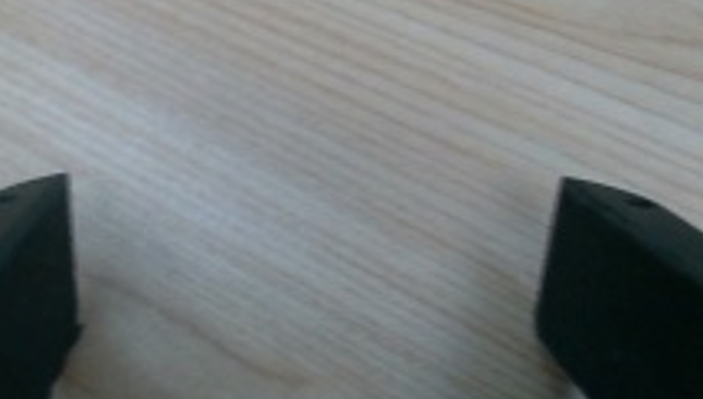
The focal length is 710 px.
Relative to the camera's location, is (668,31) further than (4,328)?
Yes

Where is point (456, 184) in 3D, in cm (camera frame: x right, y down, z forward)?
(1.6, -0.2, 11.9)

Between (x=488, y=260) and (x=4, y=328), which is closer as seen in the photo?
(x=4, y=328)

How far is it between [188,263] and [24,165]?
0.106ft

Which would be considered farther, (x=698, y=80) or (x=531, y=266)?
(x=698, y=80)

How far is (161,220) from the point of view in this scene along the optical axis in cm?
10.9

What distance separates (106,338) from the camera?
9.9 centimetres

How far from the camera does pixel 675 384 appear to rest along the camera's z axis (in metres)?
0.074

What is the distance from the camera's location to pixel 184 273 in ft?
0.346

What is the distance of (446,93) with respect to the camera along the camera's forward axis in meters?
0.127

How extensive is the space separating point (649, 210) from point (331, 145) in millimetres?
51

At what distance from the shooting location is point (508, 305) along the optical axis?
11.1cm

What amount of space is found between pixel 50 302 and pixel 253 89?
0.056m

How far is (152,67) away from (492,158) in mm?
60

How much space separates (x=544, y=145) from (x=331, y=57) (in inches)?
1.53

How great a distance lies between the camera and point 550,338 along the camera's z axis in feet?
0.345

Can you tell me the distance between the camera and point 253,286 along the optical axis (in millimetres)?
106

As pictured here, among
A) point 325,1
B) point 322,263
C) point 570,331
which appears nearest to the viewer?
point 570,331

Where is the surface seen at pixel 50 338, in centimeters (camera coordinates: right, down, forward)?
(-3.5, 1.6, 7.9)

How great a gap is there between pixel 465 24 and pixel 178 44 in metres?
0.053

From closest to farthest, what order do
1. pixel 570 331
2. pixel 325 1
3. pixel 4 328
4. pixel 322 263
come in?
pixel 4 328 < pixel 570 331 < pixel 322 263 < pixel 325 1

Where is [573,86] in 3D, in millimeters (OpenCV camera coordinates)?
(38, -20, 131)

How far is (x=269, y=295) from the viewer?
0.106 m
